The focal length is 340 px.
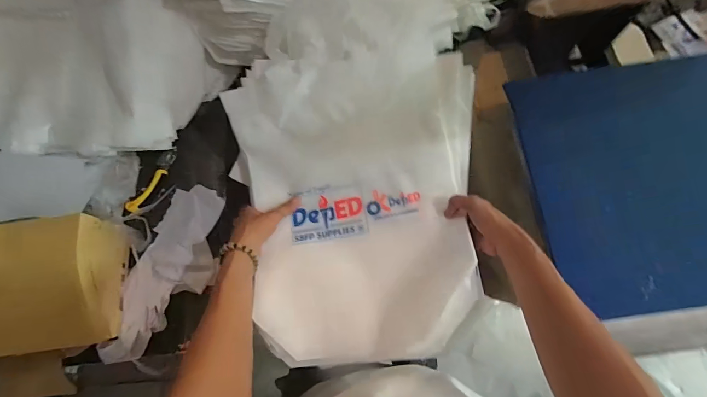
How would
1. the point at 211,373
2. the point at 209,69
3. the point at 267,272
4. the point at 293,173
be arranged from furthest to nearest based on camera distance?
1. the point at 209,69
2. the point at 293,173
3. the point at 267,272
4. the point at 211,373

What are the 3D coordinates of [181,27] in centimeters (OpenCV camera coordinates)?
(-31.0, -30.8, 60.8)

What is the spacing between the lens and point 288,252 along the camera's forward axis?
20.31 inches

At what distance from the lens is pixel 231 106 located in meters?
0.54

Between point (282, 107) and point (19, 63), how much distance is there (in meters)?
0.45

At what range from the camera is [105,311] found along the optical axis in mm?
543

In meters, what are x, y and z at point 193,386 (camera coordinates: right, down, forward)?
(-0.164, 0.194, 0.347)

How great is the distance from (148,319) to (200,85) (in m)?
0.44

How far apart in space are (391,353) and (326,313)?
104 mm

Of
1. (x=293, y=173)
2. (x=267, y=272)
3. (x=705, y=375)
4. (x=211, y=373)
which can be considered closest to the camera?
(x=211, y=373)

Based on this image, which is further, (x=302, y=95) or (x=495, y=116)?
(x=495, y=116)

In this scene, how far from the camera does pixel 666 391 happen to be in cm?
117.2

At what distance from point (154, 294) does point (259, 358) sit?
234mm

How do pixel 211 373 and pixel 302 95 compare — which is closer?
pixel 211 373

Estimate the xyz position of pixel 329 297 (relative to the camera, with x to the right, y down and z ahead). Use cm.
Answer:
(-3.5, 14.5, 49.3)

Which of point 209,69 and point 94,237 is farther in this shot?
point 209,69

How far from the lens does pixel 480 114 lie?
2.025 ft

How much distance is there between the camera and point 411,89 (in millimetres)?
520

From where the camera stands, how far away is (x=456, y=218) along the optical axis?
20.24 inches

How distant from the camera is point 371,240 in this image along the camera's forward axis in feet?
1.75

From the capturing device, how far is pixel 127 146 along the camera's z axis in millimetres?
569

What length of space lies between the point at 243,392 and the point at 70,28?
2.111 ft

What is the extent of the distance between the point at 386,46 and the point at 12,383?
907 mm
